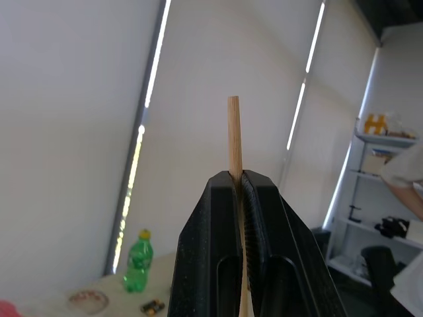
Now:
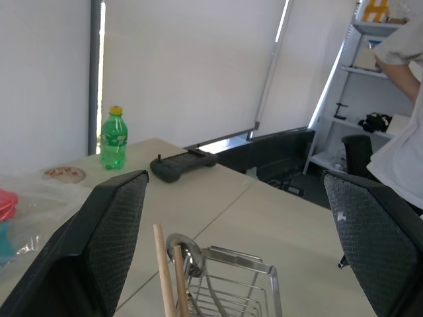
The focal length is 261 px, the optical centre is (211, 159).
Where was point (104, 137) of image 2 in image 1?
[130, 260]
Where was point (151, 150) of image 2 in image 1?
[170, 267]
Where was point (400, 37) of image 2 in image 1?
[402, 163]
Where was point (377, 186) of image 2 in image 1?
on the gripper
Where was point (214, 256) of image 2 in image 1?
out of view
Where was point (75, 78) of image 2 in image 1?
[107, 193]
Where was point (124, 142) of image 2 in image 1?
[149, 265]
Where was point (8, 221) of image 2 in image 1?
out of view
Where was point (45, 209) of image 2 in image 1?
out of view
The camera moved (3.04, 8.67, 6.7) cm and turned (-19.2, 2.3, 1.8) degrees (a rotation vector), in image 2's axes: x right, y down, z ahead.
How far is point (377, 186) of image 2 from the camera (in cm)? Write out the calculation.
In image 1: it moves with the camera, so can't triangulate
Depth: about 7.6 cm
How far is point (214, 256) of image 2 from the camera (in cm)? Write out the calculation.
In image 1: out of view, so can't triangulate
Depth: about 25.9 cm
